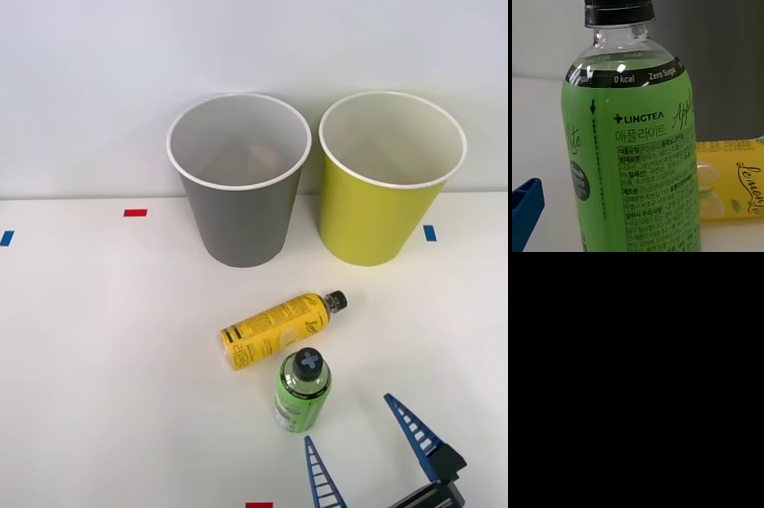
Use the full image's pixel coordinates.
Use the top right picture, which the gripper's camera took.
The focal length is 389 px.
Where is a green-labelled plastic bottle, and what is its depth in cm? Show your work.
Pixel: (634, 192)
Endpoints: (572, 182), (697, 170)
Apparent size = sqrt((697 - 572)^2 + (182 - 170)^2) = 126 px
Actual size ≈ 5.9 cm
Distance from the camera = focal length * actual size / apparent size = 389 * 5.9 / 126 = 18.2 cm
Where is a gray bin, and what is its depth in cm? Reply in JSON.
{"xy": [720, 38], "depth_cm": 42.5}
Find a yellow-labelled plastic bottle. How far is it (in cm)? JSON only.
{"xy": [747, 179], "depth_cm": 30.3}
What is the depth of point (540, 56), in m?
0.796
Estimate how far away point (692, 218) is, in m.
0.193
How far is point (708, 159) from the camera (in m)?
0.311
